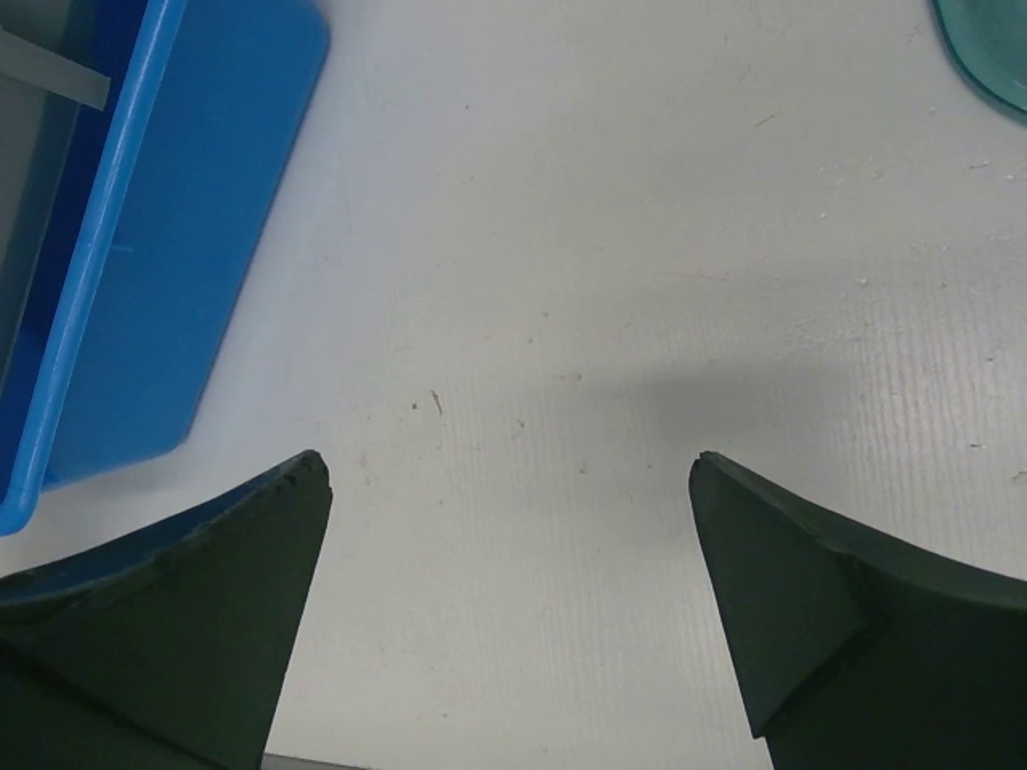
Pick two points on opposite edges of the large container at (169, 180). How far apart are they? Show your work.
Physical size ≈ 11.7 cm
Edges: (42, 240), (239, 286)
Size in pixels = √((239 - 42)² + (286 - 240)²) = 202 px
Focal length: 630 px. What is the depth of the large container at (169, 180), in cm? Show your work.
Distance from the camera = focal length × physical size / size in pixels = 630 × 11.7 / 202 = 36.5 cm
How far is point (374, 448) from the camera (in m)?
0.397
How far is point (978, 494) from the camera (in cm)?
26.8
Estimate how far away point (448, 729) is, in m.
0.380
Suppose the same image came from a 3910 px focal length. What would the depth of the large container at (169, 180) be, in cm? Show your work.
Distance from the camera = focal length × physical size / size in pixels = 3910 × 11.7 / 202 = 226.5 cm
